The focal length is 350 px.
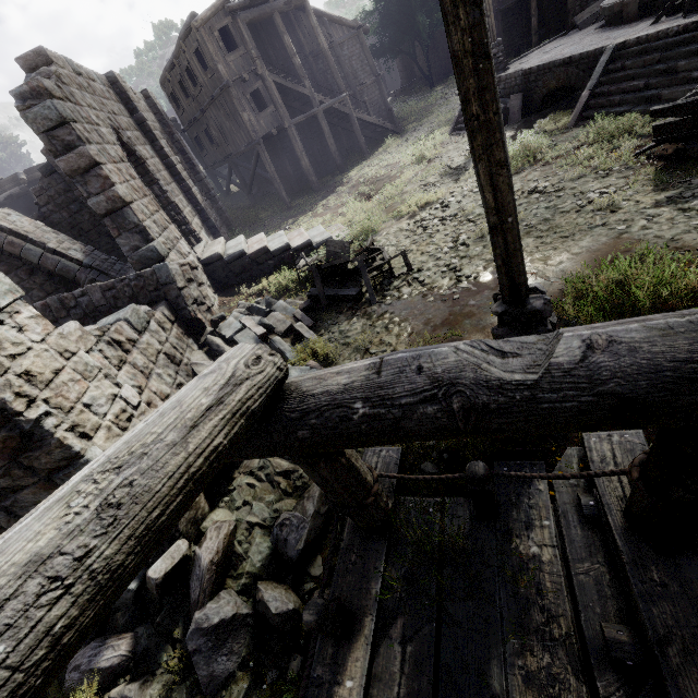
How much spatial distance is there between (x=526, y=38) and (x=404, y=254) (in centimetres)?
3442

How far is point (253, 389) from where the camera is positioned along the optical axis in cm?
183

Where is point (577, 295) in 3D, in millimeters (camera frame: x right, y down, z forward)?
(3427, -810, 5234)

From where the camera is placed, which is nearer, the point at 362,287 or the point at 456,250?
the point at 456,250

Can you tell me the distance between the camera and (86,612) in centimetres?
100

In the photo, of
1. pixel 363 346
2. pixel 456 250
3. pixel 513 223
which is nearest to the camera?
pixel 513 223

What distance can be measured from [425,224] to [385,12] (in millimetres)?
33659

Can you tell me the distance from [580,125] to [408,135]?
45.9 ft

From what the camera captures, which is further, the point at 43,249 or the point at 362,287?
the point at 43,249

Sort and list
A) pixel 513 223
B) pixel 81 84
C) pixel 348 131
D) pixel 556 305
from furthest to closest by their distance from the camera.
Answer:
pixel 348 131 → pixel 81 84 → pixel 556 305 → pixel 513 223

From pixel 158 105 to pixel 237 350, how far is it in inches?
847

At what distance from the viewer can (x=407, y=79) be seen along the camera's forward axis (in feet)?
139

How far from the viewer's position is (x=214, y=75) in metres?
18.6

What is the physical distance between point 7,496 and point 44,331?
5.71 feet

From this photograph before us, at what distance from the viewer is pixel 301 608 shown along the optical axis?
11.9 ft

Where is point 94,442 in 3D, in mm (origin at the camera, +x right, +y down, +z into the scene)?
(-2732, 1000, 3744)

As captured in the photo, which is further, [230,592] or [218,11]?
[218,11]

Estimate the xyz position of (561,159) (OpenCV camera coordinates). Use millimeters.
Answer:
(5912, -5274, 9727)

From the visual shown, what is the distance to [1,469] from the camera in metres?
3.39

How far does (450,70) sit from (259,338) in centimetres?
4507

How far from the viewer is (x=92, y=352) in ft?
16.2

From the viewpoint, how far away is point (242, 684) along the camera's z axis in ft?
11.0

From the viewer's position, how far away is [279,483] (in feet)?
15.3
